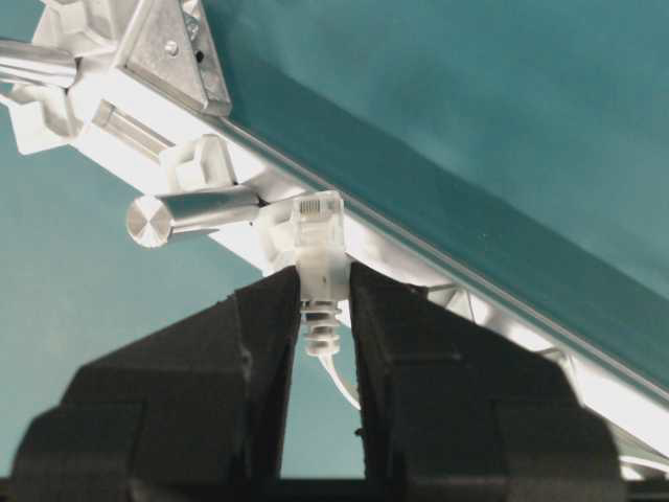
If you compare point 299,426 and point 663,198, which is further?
point 299,426

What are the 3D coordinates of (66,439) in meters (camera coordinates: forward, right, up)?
(0.070, -0.027, -0.019)

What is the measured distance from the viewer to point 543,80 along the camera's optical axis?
198 millimetres

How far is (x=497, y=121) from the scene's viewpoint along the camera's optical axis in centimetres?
20.3

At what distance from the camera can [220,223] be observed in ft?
0.556

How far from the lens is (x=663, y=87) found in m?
0.189

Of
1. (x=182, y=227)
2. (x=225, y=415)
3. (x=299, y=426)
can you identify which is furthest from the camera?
(x=299, y=426)

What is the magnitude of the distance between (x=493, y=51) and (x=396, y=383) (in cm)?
14.7

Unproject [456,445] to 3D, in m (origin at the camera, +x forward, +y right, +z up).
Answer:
(0.072, 0.013, -0.020)

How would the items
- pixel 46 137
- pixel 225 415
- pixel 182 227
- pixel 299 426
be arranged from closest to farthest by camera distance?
pixel 225 415 → pixel 182 227 → pixel 46 137 → pixel 299 426

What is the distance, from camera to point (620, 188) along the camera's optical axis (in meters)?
0.195

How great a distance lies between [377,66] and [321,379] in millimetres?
105

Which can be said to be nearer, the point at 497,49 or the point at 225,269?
the point at 497,49

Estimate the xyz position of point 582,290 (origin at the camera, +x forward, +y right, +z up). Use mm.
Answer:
(201, 75, -9)

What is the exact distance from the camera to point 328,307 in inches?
6.28

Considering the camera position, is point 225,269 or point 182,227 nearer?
point 182,227

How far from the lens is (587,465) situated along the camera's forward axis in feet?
0.227

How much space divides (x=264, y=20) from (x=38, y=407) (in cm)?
17.4

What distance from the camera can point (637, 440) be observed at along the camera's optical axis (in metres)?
0.177

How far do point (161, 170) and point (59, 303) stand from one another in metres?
0.092

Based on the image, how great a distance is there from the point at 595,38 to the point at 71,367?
217 mm

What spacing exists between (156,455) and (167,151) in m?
0.142

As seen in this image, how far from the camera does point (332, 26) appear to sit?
214 mm
